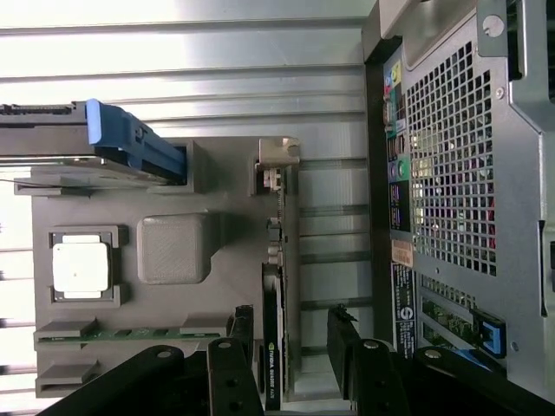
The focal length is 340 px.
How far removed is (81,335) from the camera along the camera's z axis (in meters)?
0.258

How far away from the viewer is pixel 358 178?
11.46 inches

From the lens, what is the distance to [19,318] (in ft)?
0.939

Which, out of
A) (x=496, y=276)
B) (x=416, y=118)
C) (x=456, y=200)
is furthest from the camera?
(x=416, y=118)

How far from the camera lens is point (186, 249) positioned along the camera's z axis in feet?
0.465

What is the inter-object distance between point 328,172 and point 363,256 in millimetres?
78

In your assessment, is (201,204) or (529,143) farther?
(201,204)

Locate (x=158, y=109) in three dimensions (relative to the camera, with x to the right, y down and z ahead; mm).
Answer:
(-100, -87, 287)

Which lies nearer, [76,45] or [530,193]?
[530,193]

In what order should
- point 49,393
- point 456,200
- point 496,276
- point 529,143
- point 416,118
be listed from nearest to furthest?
point 529,143
point 496,276
point 456,200
point 416,118
point 49,393

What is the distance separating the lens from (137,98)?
0.940 feet

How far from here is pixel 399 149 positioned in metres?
0.251

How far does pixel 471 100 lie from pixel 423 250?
0.098m

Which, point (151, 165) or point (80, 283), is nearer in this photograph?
point (151, 165)

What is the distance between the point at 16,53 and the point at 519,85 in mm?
361

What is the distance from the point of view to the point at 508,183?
0.458 ft

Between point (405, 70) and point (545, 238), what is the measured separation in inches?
6.03

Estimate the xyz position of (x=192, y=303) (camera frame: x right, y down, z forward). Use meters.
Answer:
(-0.070, 0.076, 0.283)

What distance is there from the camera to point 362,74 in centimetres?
28.9

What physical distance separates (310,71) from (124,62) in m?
0.157

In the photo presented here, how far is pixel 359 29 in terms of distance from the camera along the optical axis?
0.288m

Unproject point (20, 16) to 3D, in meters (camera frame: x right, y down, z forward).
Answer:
(-0.215, -0.164, 0.284)

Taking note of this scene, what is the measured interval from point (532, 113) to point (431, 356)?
102 millimetres
